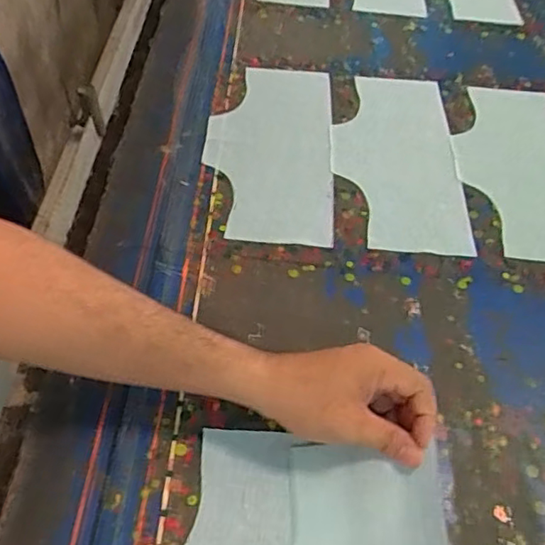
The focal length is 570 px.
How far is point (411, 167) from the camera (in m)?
0.696
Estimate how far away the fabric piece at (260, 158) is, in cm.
68.8
